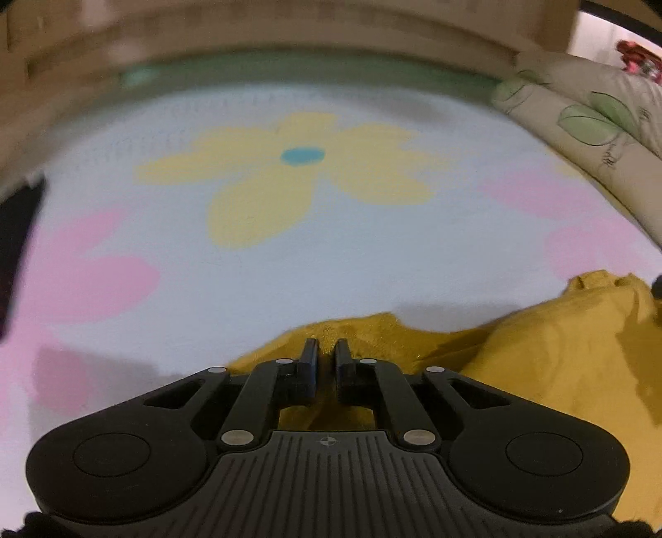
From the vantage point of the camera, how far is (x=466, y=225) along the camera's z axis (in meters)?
0.260

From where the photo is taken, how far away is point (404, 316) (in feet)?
0.623

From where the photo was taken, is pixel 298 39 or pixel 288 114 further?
pixel 298 39

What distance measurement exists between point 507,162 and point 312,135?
28.2cm

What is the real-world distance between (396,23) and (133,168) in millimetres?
821

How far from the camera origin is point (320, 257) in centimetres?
21.9

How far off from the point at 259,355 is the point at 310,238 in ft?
0.334

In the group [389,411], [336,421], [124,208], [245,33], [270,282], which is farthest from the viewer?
[245,33]

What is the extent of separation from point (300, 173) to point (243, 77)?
1.328 feet

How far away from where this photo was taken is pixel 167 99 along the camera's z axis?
0.430 metres

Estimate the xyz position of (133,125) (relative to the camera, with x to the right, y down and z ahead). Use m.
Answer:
(-0.297, -0.230, 0.357)

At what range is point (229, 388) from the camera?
90 millimetres

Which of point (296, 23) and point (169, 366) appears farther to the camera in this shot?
point (296, 23)

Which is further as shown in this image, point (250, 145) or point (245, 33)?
point (245, 33)

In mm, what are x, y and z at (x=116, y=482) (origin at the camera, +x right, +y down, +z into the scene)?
(-41, 40, 39)

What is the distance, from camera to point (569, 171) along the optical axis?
0.413 metres

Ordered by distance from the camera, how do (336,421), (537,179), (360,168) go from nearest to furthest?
(336,421) → (360,168) → (537,179)

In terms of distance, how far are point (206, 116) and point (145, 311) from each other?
1.080ft

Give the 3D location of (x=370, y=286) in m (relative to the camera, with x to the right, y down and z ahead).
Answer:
(0.027, 0.006, 0.205)

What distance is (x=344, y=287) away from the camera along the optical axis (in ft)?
0.662

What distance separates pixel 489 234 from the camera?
255 millimetres

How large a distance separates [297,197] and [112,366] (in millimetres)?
198

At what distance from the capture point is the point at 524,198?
0.311 m
